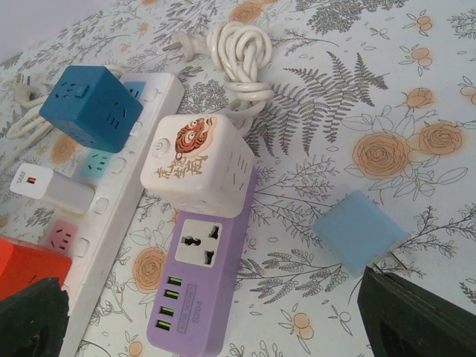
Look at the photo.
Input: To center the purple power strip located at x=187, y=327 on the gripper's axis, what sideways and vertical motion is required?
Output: left: 0.9 inches, then down: 4.5 inches
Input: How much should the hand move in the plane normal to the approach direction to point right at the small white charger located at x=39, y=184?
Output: left: 6.1 inches, then down: 1.8 inches
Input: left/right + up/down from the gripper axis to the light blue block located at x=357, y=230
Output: right: 3.5 inches, then down: 1.8 inches
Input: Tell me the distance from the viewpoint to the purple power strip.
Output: about 8.7 inches
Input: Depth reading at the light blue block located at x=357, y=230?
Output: about 8.1 inches
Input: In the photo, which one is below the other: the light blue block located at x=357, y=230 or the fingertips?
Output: the fingertips
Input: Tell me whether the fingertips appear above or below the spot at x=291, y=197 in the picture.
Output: below
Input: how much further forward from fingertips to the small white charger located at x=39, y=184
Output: about 6.6 inches
